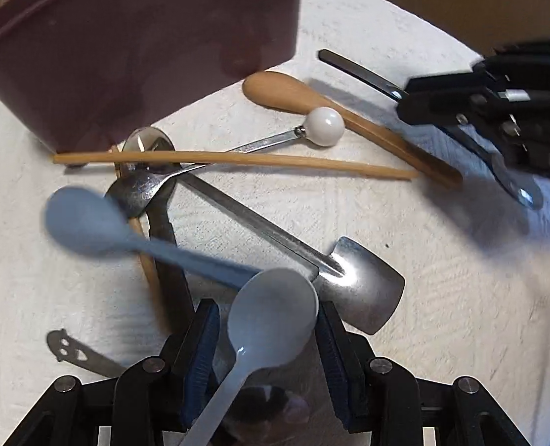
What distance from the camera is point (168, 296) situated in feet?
0.44

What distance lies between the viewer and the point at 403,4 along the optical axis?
0.59 metres

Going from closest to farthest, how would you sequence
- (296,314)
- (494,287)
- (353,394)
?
(353,394), (296,314), (494,287)

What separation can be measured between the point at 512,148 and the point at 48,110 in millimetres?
217

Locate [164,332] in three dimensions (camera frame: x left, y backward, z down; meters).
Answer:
(0.052, -0.130, 0.052)

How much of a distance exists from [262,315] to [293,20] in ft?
0.59

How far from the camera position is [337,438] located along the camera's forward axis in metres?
0.11

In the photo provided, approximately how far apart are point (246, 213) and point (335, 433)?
0.382 feet

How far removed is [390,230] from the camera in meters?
0.15

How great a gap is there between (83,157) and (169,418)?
15.1 centimetres

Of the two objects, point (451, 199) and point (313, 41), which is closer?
point (451, 199)

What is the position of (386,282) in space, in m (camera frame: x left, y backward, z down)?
(-0.055, -0.140, 0.029)

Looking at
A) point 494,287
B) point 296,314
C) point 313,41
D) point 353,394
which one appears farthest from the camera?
point 313,41

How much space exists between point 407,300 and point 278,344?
7.0cm

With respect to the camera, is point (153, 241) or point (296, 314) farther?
point (153, 241)

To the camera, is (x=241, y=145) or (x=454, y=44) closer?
(x=241, y=145)

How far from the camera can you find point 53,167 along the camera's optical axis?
0.16 meters

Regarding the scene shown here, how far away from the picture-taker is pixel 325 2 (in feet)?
0.76

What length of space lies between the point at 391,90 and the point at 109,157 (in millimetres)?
164

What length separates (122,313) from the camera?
132 millimetres

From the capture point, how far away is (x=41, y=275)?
13.7 centimetres

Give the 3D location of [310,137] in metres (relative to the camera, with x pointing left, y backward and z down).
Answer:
(-0.020, -0.165, -0.048)

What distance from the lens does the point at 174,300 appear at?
0.439 feet
